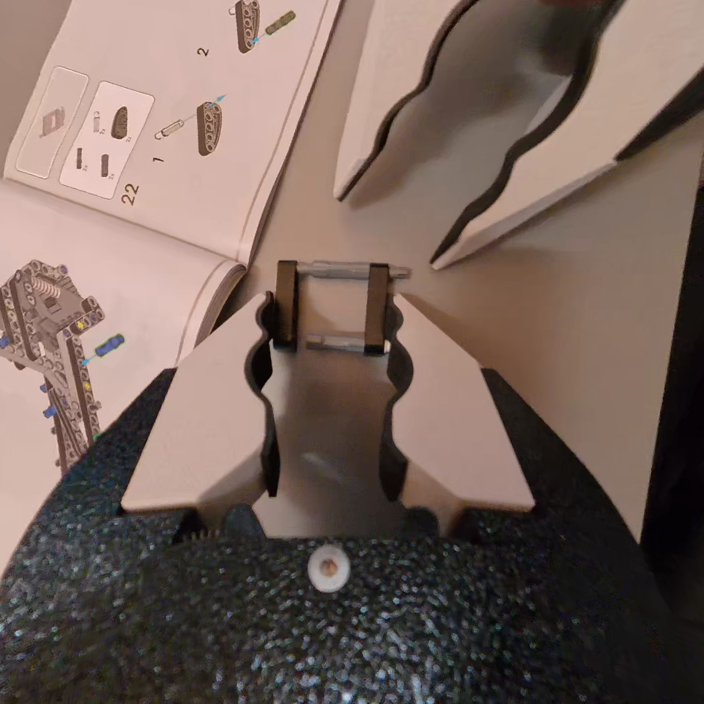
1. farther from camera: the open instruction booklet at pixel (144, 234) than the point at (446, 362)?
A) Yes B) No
A
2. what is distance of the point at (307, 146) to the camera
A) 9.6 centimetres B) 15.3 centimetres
B
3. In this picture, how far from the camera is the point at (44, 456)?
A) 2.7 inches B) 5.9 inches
B
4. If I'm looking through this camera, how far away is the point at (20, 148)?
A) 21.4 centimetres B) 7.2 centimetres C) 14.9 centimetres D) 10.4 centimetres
C
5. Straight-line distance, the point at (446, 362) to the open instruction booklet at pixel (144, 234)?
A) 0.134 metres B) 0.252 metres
A
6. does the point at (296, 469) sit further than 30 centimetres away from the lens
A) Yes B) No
B
